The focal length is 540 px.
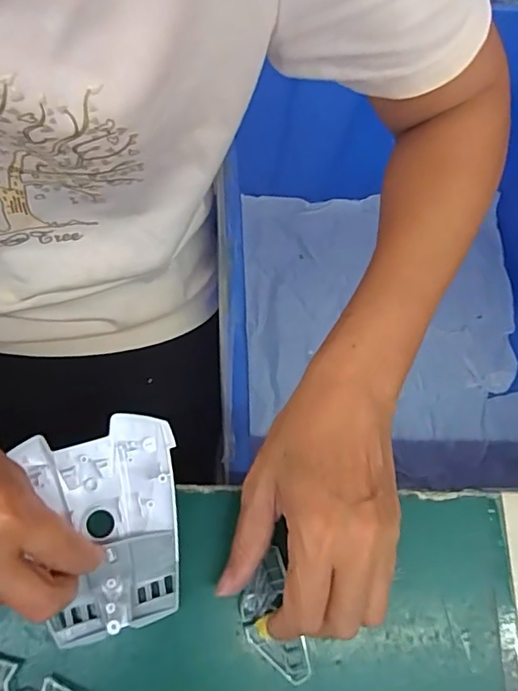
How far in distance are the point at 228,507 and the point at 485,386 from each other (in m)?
0.569

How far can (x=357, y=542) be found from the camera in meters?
0.255

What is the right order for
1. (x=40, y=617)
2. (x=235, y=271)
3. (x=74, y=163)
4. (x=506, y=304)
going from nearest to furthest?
(x=40, y=617), (x=74, y=163), (x=235, y=271), (x=506, y=304)

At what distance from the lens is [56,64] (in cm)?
23.4

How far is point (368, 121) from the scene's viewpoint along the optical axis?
68.4cm

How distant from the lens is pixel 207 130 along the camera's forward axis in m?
0.326

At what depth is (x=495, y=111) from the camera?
1.106ft

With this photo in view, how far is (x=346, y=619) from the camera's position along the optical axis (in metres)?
0.264

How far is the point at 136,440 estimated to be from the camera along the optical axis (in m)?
0.316

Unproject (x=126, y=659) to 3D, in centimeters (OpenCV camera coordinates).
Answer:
(-7.3, 17.2, 29.8)

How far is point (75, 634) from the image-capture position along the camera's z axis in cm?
29.0

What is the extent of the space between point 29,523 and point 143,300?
0.787 feet

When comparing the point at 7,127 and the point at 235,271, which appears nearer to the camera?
the point at 7,127

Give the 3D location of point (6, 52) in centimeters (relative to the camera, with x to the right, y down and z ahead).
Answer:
(-10.8, -12.5, 22.1)

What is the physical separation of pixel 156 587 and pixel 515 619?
0.206m

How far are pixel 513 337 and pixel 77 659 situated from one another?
2.417 ft

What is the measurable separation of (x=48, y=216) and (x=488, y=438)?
0.648 m

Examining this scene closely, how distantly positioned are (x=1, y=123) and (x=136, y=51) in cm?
7.3

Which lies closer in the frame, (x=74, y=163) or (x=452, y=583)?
(x=74, y=163)

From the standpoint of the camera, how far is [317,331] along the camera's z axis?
79.0 cm

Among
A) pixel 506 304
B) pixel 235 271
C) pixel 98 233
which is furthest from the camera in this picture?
pixel 506 304

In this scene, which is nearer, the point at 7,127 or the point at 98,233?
the point at 7,127

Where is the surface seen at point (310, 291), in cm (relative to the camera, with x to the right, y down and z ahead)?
(7.6, -8.1, 80.8)
